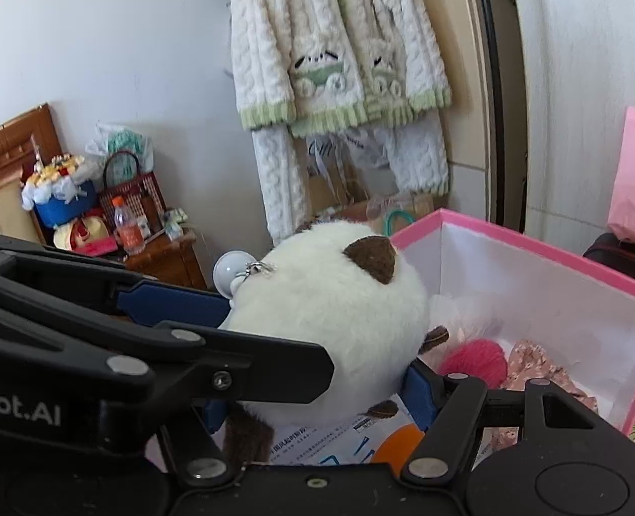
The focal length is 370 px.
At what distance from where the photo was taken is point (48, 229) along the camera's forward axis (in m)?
0.959

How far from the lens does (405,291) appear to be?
11.8 centimetres

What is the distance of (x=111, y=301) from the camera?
13.4 centimetres

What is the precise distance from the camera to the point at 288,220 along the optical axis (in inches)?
37.87

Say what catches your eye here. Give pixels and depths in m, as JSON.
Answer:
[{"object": "knit cardigan", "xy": [336, 34], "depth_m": 0.755}, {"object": "open pink box", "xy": [547, 255], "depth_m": 0.235}, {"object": "pink pompom", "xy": [474, 361], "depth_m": 0.244}]

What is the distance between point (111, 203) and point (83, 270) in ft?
3.580

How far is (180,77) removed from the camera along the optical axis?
1.193 m

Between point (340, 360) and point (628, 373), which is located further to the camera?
point (628, 373)

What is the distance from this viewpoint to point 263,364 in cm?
8.9

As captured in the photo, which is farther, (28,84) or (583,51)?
(28,84)

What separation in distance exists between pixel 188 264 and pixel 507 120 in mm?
1033

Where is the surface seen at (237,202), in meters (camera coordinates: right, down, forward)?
(-0.322, -0.226, 1.489)

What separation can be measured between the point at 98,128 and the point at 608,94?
1473mm

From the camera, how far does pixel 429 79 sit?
0.856m

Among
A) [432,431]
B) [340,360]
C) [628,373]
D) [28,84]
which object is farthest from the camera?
[28,84]

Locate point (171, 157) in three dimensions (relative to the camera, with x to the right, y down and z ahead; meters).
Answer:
(-0.538, -0.376, 1.284)

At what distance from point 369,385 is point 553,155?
0.868 m

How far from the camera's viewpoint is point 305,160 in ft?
3.166
